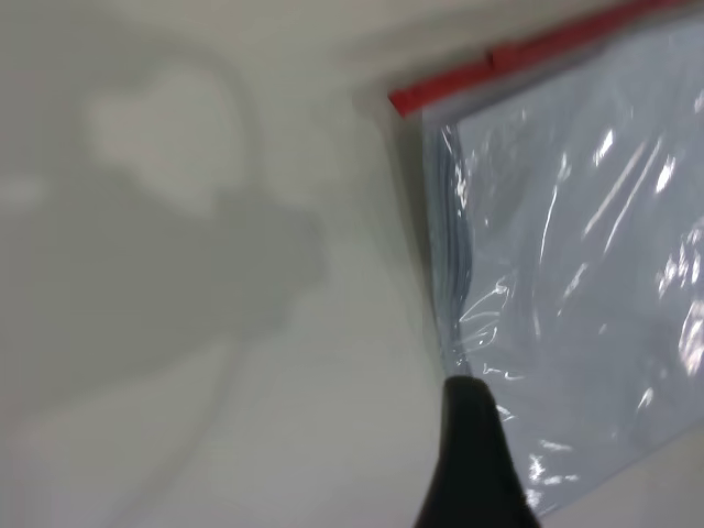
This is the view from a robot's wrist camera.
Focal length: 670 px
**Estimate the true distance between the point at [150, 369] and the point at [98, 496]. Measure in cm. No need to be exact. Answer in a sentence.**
Going straight from the point at [150, 369] to the point at [98, 496] covers 5 centimeters.

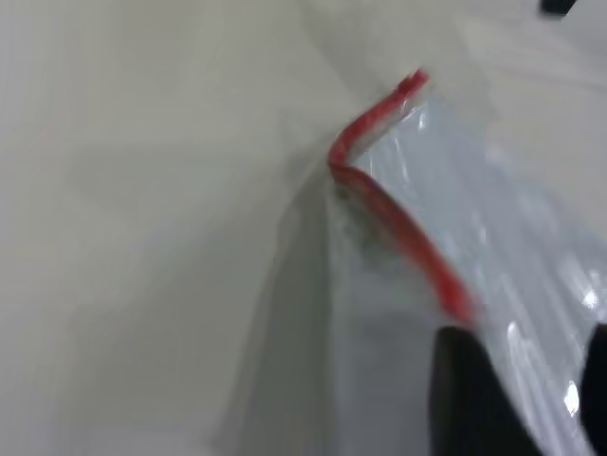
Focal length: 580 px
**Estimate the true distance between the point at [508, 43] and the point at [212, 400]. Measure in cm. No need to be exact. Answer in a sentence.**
Going straight from the point at [508, 43] to the point at [212, 400] covers 33 centimeters.

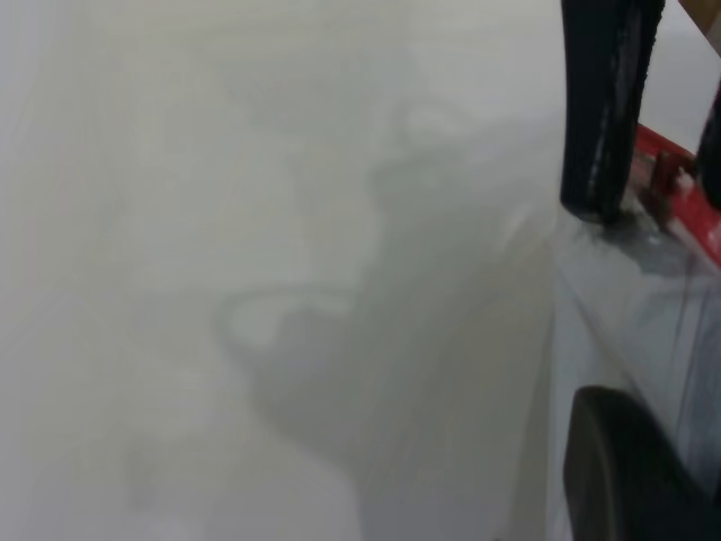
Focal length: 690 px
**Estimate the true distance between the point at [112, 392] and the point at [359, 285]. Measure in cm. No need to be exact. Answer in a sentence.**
Going straight from the point at [112, 392] to the point at [359, 285] covers 12 centimeters.

